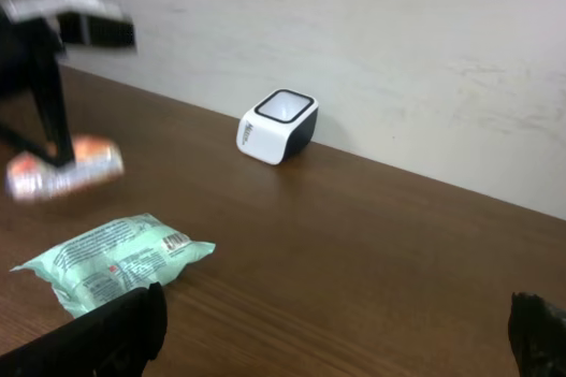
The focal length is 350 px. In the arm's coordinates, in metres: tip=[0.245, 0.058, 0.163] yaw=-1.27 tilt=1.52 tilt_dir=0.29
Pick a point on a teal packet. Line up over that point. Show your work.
Teal packet: pixel (131, 254)
Where the gripper would land: below the picture
Offset right in the picture ≈ -0.138 m
Offset up in the picture ≈ 0.149 m
Picture right, in the arm's axes = (cos(yaw), sin(yaw)) = (cos(-1.27), sin(-1.27)) = (0.296, -0.955)
Picture up, in the arm's axes = (-sin(yaw), cos(yaw)) = (0.955, 0.296)
Move = offset right × picture right + offset up × picture up = -0.138 × (0.296, -0.955) + 0.149 × (0.955, 0.296) = (0.101, 0.176) m
New position = tip + move = (0.245, 0.058) + (0.101, 0.176) = (0.346, 0.234) m
Distance to move = √(0.101² + 0.176²) = 0.203 m
Lined up before the move (within 0.02 m)? 0.203 ≥ 0.02, so no
